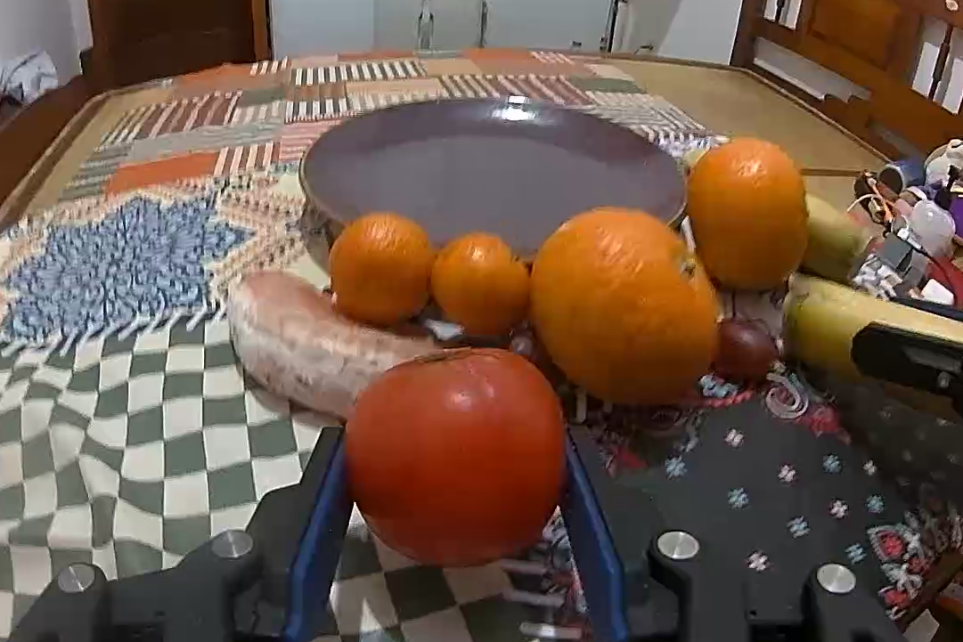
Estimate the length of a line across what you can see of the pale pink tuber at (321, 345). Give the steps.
Real size ≈ 3.3 cm
Edges: (293, 404), (338, 312)
Size in pixels = √((338 - 293)² + (404 - 312)²) = 102 px
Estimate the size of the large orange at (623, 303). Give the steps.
Real size ≈ 5.8 cm
Edges: (620, 404), (627, 208)
Size in pixels = √((627 - 620)² + (404 - 208)²) = 196 px
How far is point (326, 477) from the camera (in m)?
0.10
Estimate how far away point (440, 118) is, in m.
0.33
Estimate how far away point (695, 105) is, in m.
1.08
